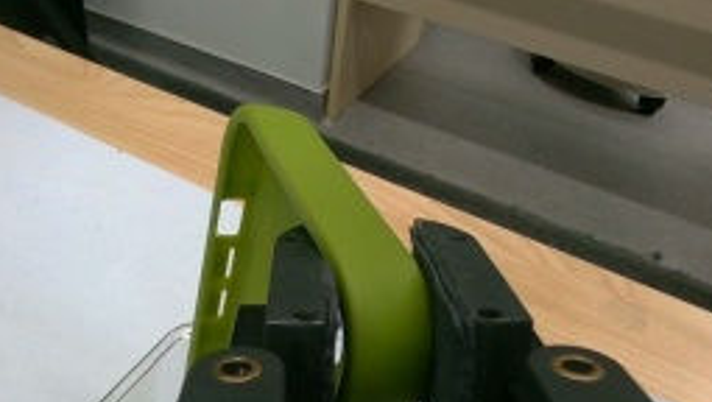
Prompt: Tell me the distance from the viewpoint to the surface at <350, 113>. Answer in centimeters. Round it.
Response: about 166 centimeters

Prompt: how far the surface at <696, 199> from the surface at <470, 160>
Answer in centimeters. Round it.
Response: about 57 centimeters

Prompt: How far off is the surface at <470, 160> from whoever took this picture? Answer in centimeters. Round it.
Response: about 156 centimeters

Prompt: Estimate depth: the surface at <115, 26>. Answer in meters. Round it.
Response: about 1.71 meters

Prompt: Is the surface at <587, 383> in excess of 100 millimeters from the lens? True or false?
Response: false

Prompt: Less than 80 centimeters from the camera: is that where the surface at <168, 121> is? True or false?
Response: true

